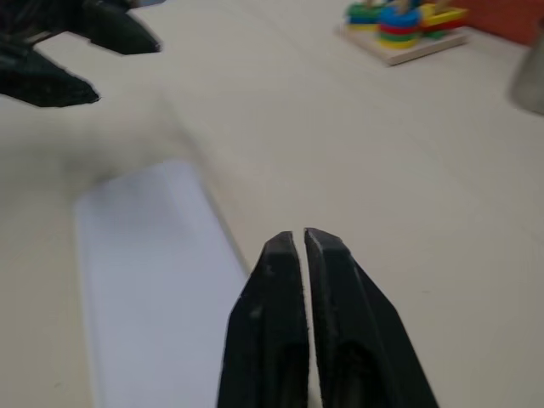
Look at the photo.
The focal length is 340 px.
Q: How far off is the point at (391, 16) from whoever took this picture? In cm, please. Number only.
A: 39.6
Q: Give the depth of the point at (13, 64) relative to the camera. In cm, please. Number only.
A: 15.9
Q: depth of the point at (337, 240)
In cm, please. Number only.
A: 8.6
Q: The point at (218, 152) — depth? In cm, please. Number only.
A: 30.3
Q: Which of these two is further from the camera: the point at (47, 98), the point at (178, 140)?
A: point at (178, 140)
Q: Is the gap between the camera and the point at (442, 40) smaller than 20 cm? Write 1 for yes and 0 for no.
A: 0
Q: Find the distance between the point at (391, 16) and the point at (337, 240). In cm, please. Number only.
A: 40.9
